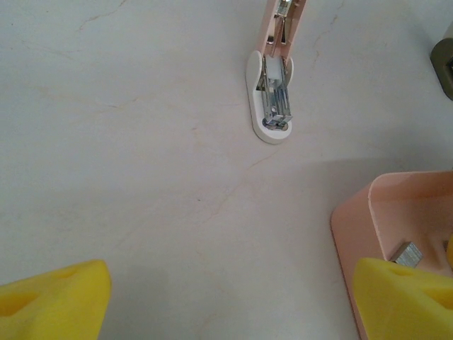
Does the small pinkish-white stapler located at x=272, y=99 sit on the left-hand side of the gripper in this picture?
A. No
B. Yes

A.

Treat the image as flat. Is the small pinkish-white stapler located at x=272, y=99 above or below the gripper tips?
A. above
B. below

A.

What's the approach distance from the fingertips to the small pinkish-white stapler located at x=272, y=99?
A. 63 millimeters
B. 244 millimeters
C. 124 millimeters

C.

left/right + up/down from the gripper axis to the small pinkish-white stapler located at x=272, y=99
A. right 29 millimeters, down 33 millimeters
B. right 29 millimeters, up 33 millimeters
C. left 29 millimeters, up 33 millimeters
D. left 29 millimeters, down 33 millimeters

B.

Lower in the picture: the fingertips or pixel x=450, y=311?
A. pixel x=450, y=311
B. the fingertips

A.

